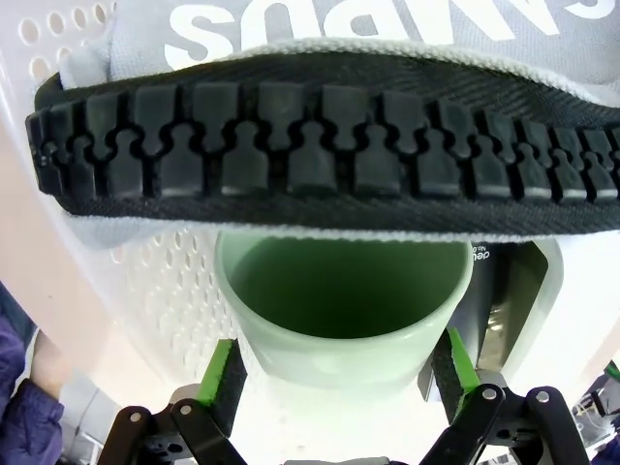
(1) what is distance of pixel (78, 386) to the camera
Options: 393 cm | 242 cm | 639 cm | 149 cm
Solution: 149 cm
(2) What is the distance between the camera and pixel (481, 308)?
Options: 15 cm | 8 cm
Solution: 15 cm
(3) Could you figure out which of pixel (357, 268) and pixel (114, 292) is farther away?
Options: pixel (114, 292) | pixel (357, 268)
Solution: pixel (114, 292)
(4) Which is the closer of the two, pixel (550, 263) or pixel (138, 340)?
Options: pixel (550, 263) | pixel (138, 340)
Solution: pixel (550, 263)
